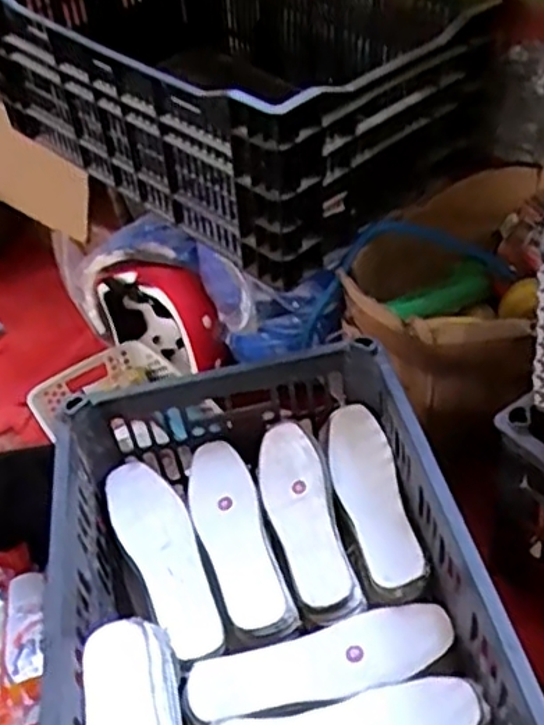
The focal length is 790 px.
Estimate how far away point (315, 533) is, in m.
0.77
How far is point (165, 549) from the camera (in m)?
0.78
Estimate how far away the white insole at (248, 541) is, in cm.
78.8
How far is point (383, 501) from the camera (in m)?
0.79
